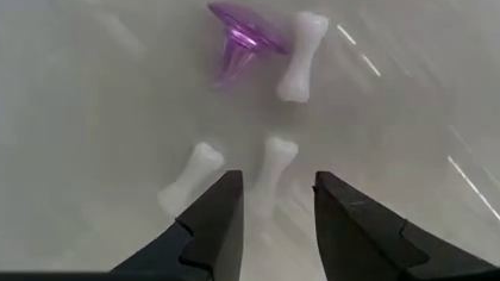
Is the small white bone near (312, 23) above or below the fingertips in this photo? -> Above
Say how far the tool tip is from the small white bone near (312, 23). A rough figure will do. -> Roughly 5 centimetres
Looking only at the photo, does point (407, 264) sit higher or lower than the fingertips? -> Lower
